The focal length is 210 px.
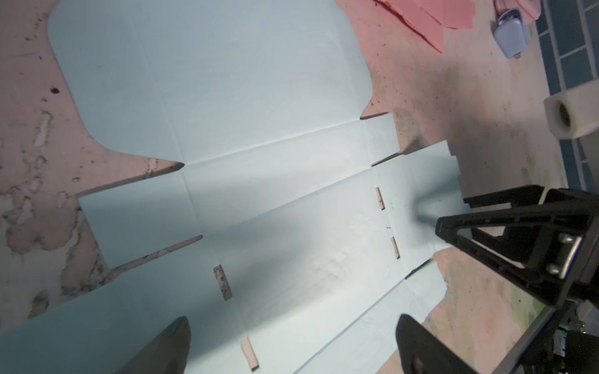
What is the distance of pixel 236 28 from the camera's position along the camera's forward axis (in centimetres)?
14.5

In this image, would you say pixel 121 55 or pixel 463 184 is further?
pixel 463 184

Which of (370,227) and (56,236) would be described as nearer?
(56,236)

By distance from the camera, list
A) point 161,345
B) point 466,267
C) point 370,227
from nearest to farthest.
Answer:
point 161,345 → point 370,227 → point 466,267

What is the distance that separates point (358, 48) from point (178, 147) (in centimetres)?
18.0

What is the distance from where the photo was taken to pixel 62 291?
0.097 m

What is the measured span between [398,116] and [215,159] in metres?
0.186

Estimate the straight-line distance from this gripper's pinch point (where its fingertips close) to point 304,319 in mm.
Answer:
60

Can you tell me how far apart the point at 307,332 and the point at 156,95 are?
0.170 m

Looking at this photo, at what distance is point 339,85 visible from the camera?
18.1 centimetres

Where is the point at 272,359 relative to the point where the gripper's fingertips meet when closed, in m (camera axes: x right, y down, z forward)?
(-0.011, 0.043, 0.042)

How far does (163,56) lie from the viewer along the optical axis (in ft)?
0.405

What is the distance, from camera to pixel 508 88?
1.106 ft

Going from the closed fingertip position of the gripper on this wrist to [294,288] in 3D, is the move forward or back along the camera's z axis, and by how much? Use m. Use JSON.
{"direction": "forward", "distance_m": 0.053}

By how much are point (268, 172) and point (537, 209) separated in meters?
0.181

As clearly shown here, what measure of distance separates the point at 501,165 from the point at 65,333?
472 millimetres

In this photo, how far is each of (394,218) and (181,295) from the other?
180 mm

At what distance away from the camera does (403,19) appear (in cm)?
23.0

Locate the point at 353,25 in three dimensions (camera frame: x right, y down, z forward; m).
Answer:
(0.057, -0.155, 0.195)

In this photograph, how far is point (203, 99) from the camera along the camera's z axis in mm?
131

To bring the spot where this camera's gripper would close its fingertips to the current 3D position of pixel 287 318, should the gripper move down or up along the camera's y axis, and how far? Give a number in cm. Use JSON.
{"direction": "down", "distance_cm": 2.2}

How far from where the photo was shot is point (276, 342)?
5.44 inches

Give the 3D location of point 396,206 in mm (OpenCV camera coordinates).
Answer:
(99, 2, 198)

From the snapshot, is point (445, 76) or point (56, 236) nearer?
point (56, 236)

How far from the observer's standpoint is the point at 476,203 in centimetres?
20.5

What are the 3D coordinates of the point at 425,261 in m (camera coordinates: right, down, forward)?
(0.135, 0.054, 0.211)

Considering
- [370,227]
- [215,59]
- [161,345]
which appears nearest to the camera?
[161,345]
